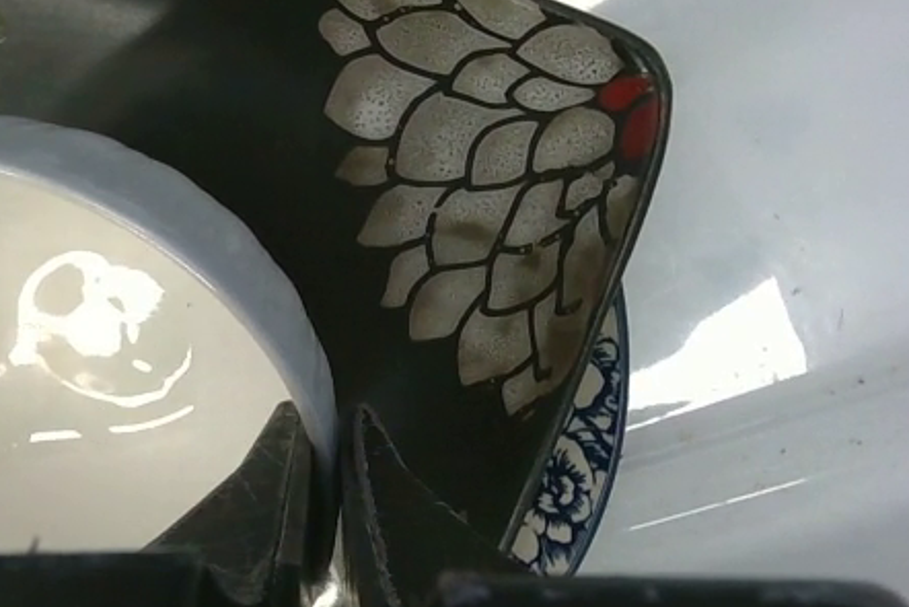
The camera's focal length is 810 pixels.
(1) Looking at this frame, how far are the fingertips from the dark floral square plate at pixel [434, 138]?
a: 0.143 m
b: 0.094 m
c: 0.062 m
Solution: c
